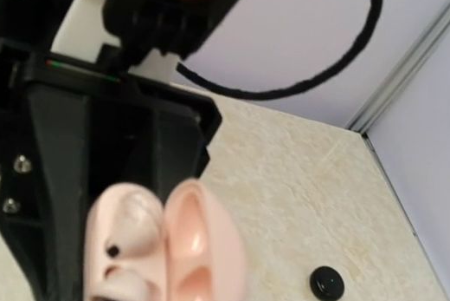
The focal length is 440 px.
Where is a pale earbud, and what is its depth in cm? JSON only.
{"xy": [137, 232], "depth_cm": 10.9}
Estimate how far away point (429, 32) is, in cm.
80.3
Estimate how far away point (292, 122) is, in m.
0.81
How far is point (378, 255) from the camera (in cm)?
63.6
